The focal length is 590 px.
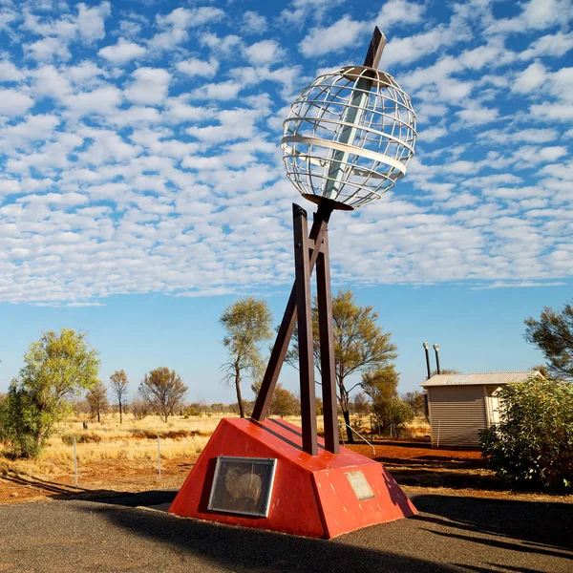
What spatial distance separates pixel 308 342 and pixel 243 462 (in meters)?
1.80

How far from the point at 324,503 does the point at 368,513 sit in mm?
851

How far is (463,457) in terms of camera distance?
18.7 metres

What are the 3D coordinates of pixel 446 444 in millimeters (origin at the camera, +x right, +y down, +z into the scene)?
(6124, 6051, 22438)

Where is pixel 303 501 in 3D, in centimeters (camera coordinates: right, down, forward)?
(20, 251, 684)

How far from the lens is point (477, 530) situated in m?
7.30

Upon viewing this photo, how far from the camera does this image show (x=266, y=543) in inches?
248

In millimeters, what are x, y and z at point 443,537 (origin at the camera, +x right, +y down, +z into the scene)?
(1802, 2875, 6723)

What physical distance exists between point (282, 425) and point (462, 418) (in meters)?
14.8

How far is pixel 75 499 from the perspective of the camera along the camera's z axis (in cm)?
1089

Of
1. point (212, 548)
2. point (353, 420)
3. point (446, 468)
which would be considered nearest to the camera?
point (212, 548)

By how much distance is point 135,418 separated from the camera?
51.2 metres

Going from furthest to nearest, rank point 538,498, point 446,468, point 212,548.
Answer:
point 446,468 → point 538,498 → point 212,548

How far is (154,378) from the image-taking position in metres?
53.3

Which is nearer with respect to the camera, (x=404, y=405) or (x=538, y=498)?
(x=538, y=498)

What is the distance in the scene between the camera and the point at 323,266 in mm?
8648

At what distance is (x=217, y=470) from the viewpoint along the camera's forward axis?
7.77 meters

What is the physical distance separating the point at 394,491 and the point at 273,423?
7.03 feet

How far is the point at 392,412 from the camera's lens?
29203 millimetres

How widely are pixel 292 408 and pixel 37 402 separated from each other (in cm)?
3136

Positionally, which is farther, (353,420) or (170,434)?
(353,420)

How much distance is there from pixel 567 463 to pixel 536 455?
58cm

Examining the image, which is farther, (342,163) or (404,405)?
(404,405)
